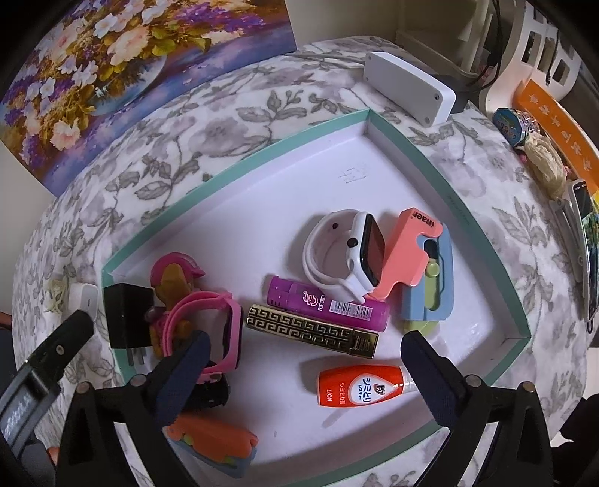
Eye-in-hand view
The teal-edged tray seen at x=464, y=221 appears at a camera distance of 14 centimetres.
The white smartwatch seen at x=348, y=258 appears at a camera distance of 11 centimetres.
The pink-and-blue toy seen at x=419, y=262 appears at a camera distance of 13 centimetres.
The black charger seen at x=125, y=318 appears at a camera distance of 13 centimetres.
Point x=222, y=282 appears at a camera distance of 16 centimetres.
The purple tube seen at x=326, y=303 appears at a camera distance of 14 centimetres.
